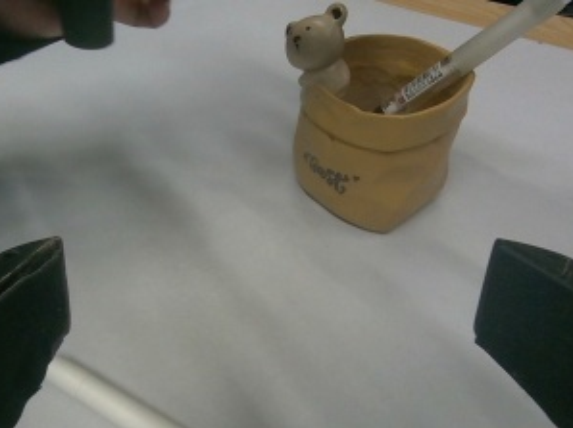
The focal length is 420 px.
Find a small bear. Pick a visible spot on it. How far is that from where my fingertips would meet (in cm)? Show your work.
Where the fingertips would meet: pixel (261, 254), depth ≈ 11.2 cm
Small bear: pixel (314, 33), depth ≈ 18.4 cm
Forward = object depth - fingertip depth = 18.4 - 11.2 = 7.2 cm
Right of the fingertips ≈ 2.9 cm
Down from the fingertips ≈ -9.4 cm
Distance = sqrt(forward^2 + right^2 + down^2) = sqrt(7.2^2 + 2.9^2 + (-9.4)^2) = 12.2 cm
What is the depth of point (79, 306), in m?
0.23
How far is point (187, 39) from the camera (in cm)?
43.3
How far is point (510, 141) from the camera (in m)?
0.26
